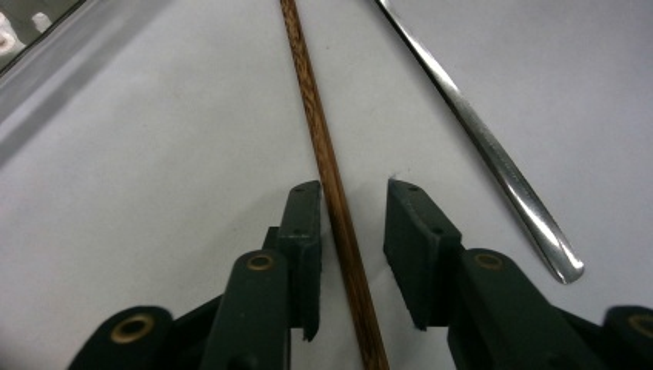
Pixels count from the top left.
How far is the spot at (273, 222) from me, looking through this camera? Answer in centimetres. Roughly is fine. 11 cm
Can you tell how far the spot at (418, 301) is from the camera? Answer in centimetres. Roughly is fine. 8 cm
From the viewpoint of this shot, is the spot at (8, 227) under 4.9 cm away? no
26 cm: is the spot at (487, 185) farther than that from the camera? no
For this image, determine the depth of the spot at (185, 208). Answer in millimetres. 113 mm
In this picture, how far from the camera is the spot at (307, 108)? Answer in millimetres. 122 mm
